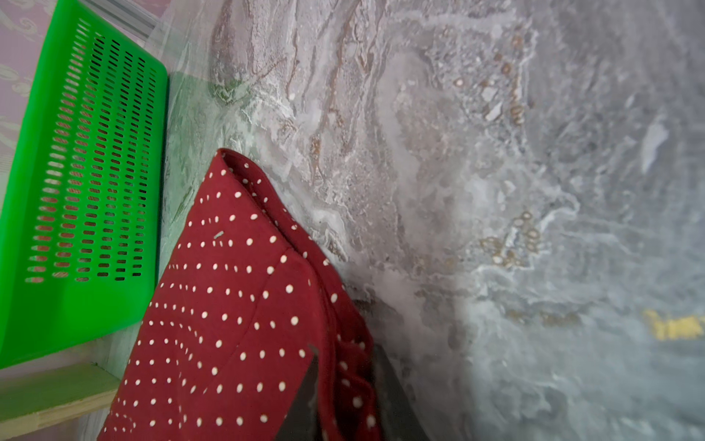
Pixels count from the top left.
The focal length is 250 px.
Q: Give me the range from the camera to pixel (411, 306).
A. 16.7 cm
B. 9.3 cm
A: B
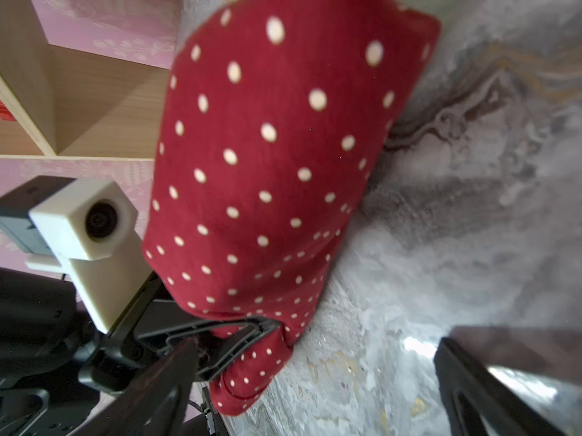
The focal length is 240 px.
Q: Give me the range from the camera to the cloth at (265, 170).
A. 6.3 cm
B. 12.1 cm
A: A
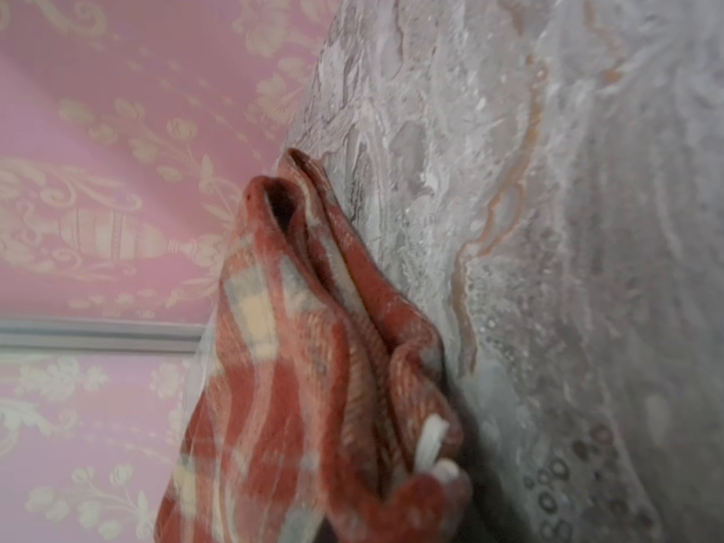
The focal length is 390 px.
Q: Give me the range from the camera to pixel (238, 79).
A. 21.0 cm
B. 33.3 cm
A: B
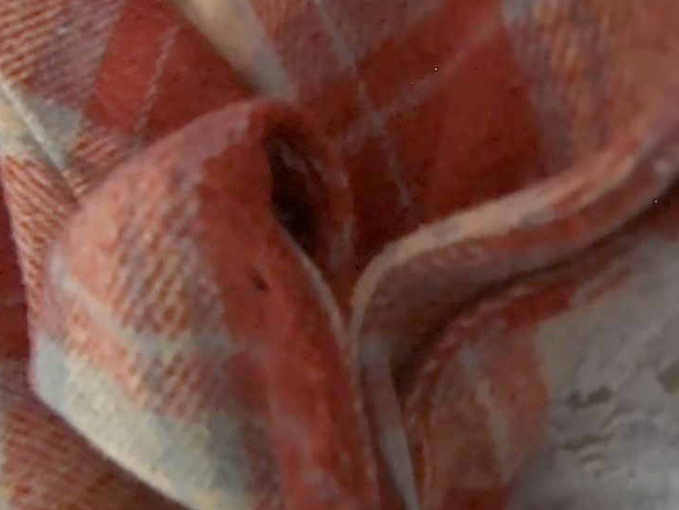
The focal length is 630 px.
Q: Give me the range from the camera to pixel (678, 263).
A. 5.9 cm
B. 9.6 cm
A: B
